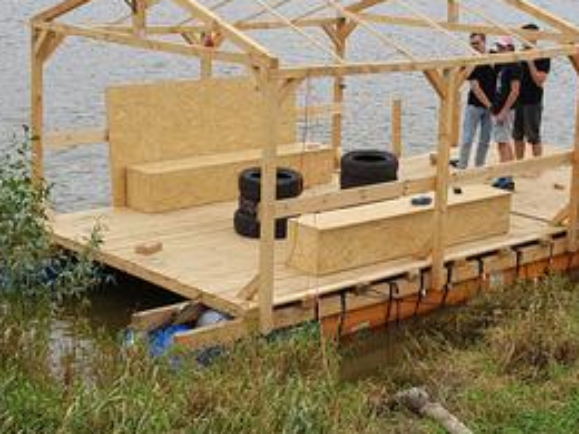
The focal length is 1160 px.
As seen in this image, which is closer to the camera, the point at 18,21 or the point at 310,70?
the point at 310,70

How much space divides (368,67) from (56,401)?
4.76 metres

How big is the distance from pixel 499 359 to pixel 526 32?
16.0 ft

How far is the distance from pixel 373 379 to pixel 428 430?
2430mm

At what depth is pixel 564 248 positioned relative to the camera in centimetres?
1222

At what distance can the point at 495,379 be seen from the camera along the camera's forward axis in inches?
357

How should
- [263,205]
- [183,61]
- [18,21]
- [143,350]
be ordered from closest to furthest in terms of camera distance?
[143,350]
[263,205]
[183,61]
[18,21]

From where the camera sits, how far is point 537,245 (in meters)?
12.0

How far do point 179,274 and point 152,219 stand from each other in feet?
5.66

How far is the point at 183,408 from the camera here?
6792mm

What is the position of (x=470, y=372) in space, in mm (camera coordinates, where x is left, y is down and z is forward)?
(-1489, 1276, 9456)

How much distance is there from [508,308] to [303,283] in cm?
215

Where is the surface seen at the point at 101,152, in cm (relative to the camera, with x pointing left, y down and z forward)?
(300, -104, 1870)

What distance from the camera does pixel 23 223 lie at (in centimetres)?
752

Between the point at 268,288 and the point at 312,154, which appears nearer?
the point at 268,288

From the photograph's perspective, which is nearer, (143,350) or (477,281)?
(143,350)

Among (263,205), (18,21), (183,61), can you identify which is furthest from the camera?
(18,21)

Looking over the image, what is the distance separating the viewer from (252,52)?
9319mm

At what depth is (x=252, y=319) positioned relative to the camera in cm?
960

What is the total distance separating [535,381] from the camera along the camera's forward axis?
8.97 meters

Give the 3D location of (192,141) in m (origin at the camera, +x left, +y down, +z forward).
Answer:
(1.05, -0.83, 12.72)

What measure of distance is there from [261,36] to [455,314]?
20574 mm

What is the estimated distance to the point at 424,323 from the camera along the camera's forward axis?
1097 centimetres
